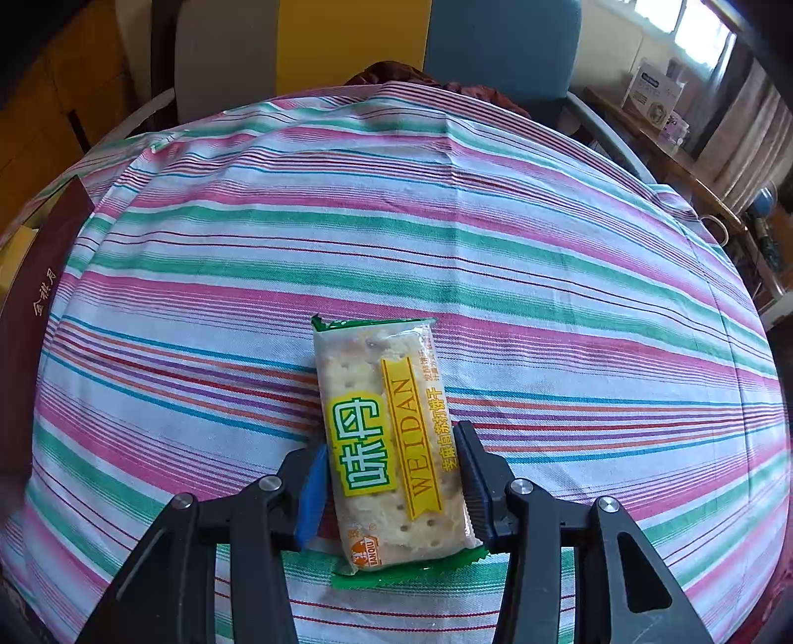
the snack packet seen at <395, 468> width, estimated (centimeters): 4.4
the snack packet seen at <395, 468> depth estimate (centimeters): 9.9
